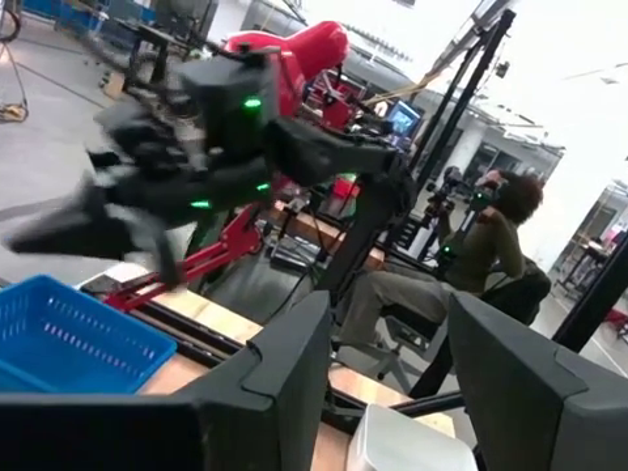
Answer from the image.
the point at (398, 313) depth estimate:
196.6 cm
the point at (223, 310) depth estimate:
87.9 cm
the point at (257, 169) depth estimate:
35.3 cm
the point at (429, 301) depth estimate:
189.7 cm
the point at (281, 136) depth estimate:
35.7 cm
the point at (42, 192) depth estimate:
274.0 cm
